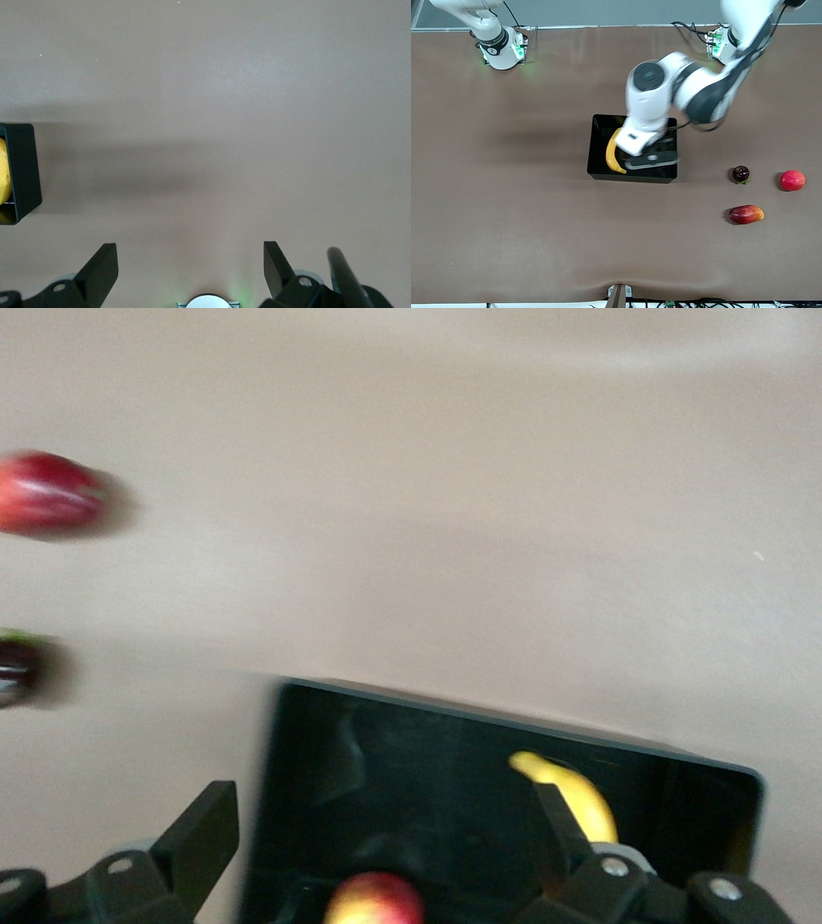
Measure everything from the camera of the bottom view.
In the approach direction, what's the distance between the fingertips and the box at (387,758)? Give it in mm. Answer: About 247 millimeters
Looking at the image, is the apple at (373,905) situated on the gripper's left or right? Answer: Left
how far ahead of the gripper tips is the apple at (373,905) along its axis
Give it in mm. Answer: About 182 millimeters
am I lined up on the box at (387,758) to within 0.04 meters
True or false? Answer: False
